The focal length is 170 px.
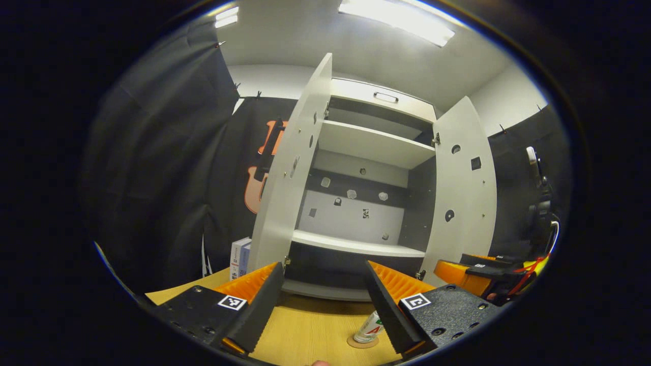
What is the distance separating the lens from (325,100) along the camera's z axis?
46.9cm

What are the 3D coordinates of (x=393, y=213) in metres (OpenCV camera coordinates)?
(0.339, 0.158, 0.739)

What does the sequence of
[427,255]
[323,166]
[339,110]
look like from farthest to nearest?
[323,166], [339,110], [427,255]

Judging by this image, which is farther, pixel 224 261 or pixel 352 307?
pixel 224 261

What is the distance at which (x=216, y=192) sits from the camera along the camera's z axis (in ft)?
2.697

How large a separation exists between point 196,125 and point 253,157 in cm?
43.5

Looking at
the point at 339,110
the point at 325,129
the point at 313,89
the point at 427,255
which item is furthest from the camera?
the point at 339,110

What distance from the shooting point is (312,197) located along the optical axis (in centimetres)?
75.2

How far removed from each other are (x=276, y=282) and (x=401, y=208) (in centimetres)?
75.8

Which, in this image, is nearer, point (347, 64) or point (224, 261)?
point (224, 261)

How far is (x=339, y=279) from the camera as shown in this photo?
1.807ft

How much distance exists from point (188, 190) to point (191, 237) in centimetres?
29.1

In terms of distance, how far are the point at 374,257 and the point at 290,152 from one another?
25.10 inches

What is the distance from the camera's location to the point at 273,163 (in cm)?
23.4

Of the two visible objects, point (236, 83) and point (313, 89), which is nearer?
point (313, 89)

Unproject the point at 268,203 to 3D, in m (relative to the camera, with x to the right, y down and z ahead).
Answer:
(-0.080, 0.029, 0.221)

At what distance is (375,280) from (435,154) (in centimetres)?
64.4

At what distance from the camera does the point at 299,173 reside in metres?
0.378

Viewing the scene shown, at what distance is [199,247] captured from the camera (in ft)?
2.183

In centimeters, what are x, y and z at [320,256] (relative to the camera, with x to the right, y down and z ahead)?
(-1.9, 35.1, 64.6)

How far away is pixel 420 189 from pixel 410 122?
347 millimetres

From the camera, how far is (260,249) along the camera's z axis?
0.677ft

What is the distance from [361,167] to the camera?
78.9cm
